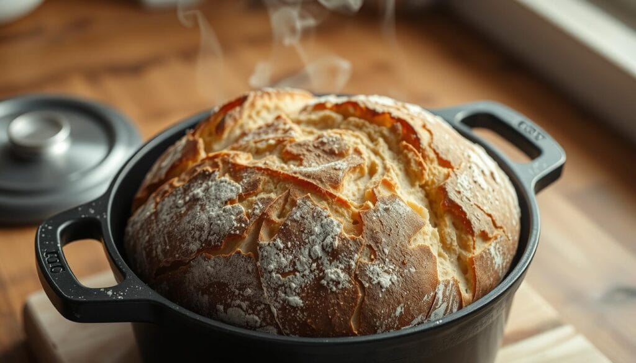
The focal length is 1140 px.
the pot handle @ 515,135 ↔ pixel 582,72 distance: 27.2cm.
point-to-point distance the lid knob @ 38,134–the golden brown crust @ 325,216: 36.6cm.
camera-to-golden brown crust @ 325,216 distance: 56.7cm.
farther of the pot handle @ 515,135 and the lid knob @ 38,134: The lid knob.
camera depth of pixel 582,72: 93.4cm.
